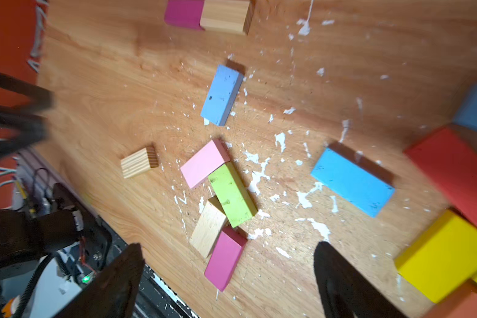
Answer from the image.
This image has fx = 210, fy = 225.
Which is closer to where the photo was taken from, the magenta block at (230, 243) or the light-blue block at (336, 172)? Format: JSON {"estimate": "light-blue block"}
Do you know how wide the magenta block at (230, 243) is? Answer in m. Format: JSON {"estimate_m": 0.030}
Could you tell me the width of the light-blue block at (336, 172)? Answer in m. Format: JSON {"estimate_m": 0.028}
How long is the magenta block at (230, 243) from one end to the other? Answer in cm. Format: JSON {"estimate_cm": 6.4}
